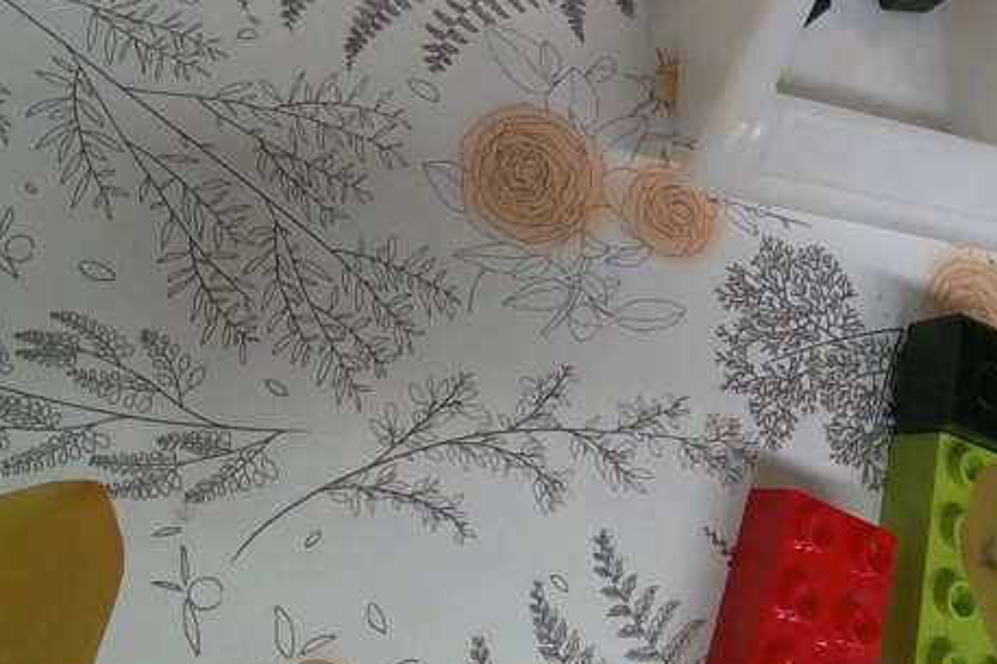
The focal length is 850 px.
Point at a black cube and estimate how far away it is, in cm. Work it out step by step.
Position in the image: (967, 379)
Endpoints: (962, 438), (988, 327)
Apparent span = sqrt((988 - 962)^2 + (438 - 327)^2) = 114 px
Actual span ≈ 3.2 cm
Distance = focal length * actual span / apparent span = 850 * 3.2 / 114 = 23.9 cm
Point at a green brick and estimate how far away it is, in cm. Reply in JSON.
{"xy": [939, 656], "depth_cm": 20.1}
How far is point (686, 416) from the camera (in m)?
0.221
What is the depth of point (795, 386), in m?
0.233
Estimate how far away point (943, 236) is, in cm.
23.1
